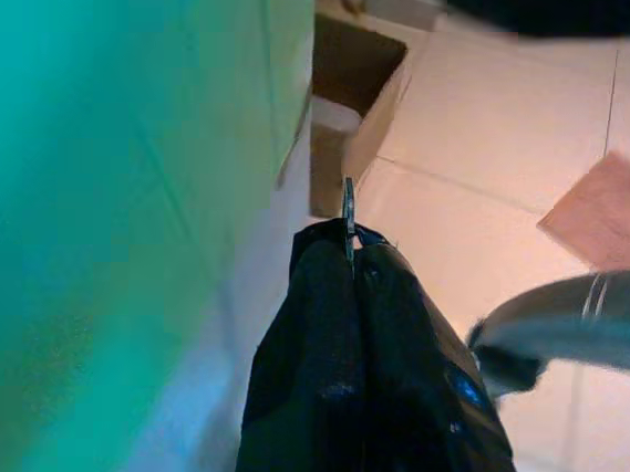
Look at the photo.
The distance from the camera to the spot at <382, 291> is 2.8 inches.
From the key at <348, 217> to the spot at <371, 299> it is 1.4 inches.
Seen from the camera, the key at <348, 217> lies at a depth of 4.2 inches.
